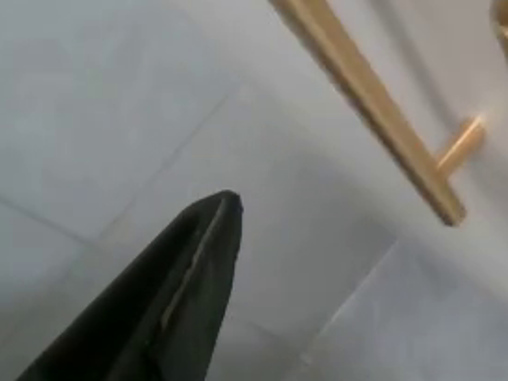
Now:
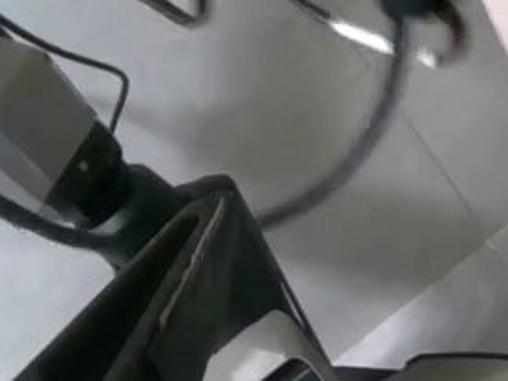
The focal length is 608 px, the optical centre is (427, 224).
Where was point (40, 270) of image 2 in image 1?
out of view
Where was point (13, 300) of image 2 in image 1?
out of view
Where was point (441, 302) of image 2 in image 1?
out of view
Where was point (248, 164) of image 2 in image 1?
out of view
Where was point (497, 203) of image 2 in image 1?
[300, 323]
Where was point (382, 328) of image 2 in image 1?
out of view
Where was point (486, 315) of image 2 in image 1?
out of view
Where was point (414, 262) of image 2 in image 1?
out of view
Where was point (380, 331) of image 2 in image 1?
out of view
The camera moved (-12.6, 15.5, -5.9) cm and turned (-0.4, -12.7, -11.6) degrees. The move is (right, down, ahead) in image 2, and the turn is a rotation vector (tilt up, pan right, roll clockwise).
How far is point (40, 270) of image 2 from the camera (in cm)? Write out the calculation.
Match in image 1: out of view, so can't triangulate
Depth by eye ≈ 69.9 cm
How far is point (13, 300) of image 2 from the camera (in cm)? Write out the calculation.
Match in image 1: out of view, so can't triangulate
Depth by eye ≈ 70.8 cm
